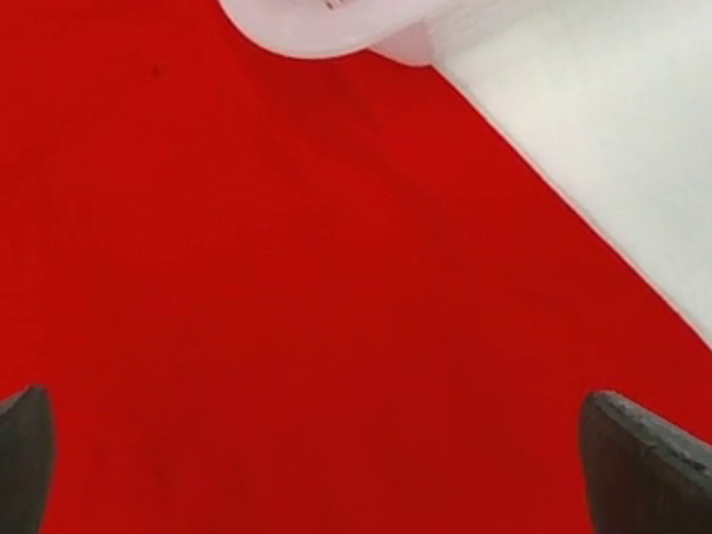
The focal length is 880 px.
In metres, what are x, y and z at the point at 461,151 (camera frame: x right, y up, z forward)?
(0.040, 0.044, 0.340)

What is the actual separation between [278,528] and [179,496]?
4.4 cm

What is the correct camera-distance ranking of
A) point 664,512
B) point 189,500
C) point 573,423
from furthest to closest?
point 189,500
point 573,423
point 664,512

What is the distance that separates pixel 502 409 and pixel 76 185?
8.32 inches

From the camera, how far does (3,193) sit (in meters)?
0.400

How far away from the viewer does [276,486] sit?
0.331m

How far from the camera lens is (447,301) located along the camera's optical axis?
328 millimetres

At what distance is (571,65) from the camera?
336 mm

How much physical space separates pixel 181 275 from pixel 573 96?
0.171 m

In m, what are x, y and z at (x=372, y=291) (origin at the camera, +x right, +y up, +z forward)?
(0.006, -0.009, 0.337)

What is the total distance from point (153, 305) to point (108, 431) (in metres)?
0.055

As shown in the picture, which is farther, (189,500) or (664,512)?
(189,500)

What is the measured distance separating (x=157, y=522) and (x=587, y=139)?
0.726 ft

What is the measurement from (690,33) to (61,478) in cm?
30.1

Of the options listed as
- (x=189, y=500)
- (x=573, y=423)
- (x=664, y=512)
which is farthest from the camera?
(x=189, y=500)

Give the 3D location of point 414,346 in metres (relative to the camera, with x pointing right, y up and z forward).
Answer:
(0.022, -0.030, 0.328)

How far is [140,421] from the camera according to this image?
354 millimetres

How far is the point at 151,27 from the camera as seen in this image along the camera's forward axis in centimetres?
39.8

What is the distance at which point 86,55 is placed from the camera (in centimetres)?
40.5

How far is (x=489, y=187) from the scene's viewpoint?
33.4 centimetres

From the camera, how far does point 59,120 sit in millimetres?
400

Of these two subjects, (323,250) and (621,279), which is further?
(323,250)
